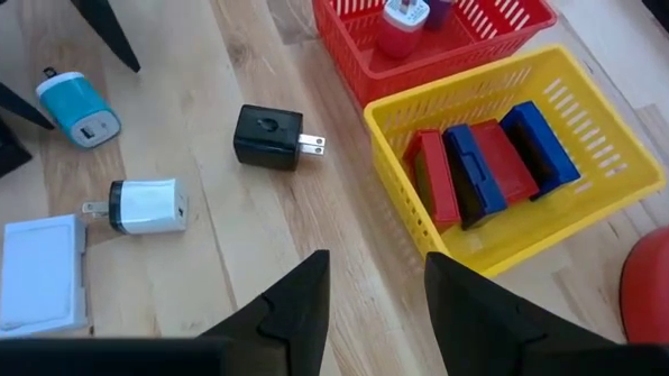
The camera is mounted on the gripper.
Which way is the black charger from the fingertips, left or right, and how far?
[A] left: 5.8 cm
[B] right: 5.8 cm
A
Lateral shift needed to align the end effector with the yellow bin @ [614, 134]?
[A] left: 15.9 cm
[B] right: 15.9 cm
B
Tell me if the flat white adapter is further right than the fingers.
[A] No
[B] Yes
A
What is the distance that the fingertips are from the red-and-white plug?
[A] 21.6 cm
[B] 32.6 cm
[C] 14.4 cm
A
